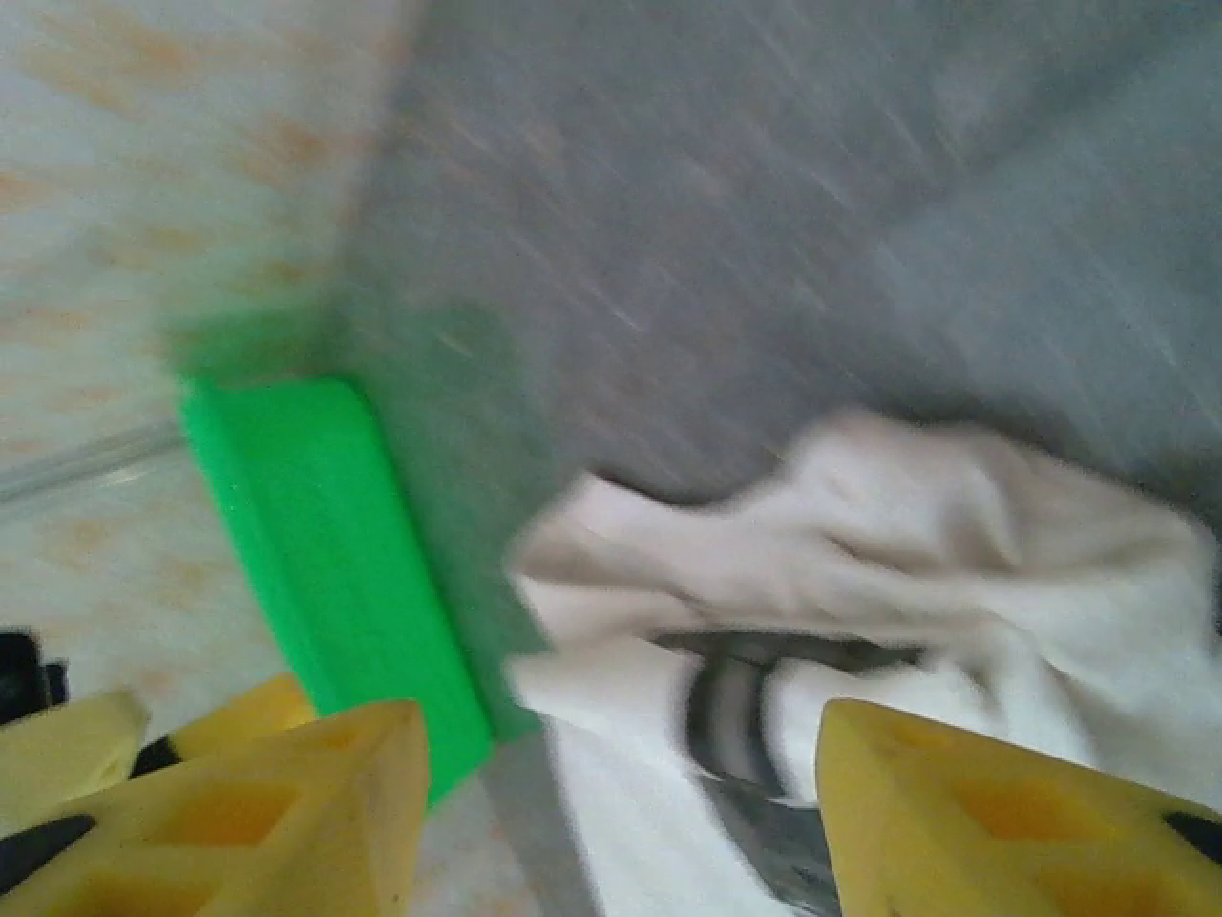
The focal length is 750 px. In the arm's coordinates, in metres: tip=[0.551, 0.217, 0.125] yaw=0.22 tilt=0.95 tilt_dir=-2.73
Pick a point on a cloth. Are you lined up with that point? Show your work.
Cloth: pixel (1028, 600)
Where the gripper would land if lowered vertically: (1051, 454)
Error right in the picture: about 0.011 m, after correcting for the viewing angle (in raw pixels, the point is left of the landing spot)
Error up in the picture: about -0.020 m
Picture right, in the arm's axes = (cos(yaw), sin(yaw)) = (cos(0.22), sin(0.22)) = (0.976, 0.218)
Picture up, in the arm's axes = (-sin(yaw), cos(yaw)) = (-0.218, 0.976)
Move = error right * picture right + error up * picture up = 0.011 * (0.976, 0.218) + (-0.020) * (-0.218, 0.976) = (0.015, -0.017) m
Target = tip + move = (0.551, 0.217) + (0.015, -0.017) = (0.566, 0.200) m
Distance to move = sqrt(0.015^2 + (-0.017)^2) = 0.023 m
Lined up (within 0.02 m)? 0.023 >= 0.02, so no
